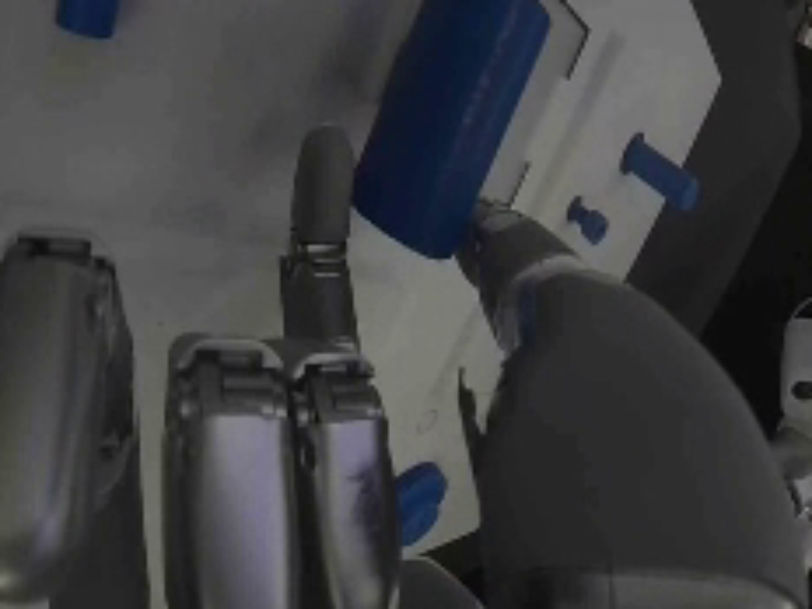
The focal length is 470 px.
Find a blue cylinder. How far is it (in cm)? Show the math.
Position in the image: (470, 50)
Edge pixels: (391, 81), (507, 130)
Apparent span = sqrt((507 - 391)^2 + (130 - 81)^2) = 126 px
Real span ≈ 3.1 cm
Depth = focal length * real span / apparent span = 470 * 3.1 / 126 = 11.6 cm
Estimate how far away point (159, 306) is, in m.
0.132
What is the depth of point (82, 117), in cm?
10.2
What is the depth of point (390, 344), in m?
0.213
